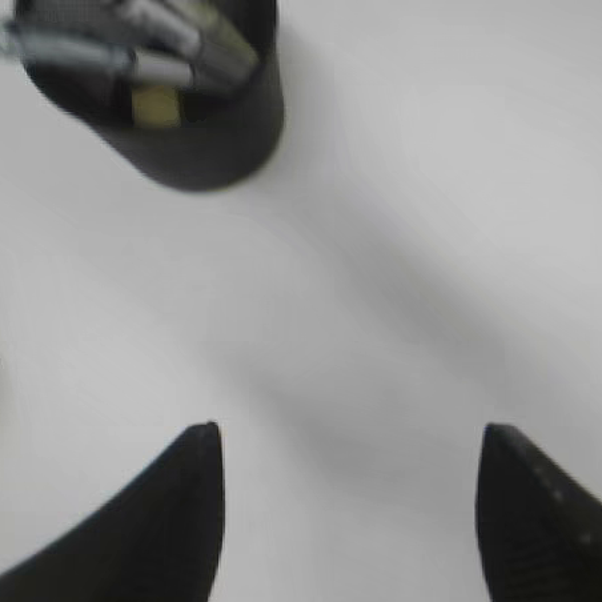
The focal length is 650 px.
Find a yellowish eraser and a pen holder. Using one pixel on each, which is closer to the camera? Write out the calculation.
Yellowish eraser: at (155, 103), depth ~ 27.0 cm
Pen holder: at (225, 136), depth ~ 24.0 cm
Compare the depths: 24.0 < 27.0
Answer: pen holder
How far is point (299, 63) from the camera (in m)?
0.306
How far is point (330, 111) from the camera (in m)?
0.305
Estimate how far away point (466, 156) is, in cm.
30.5
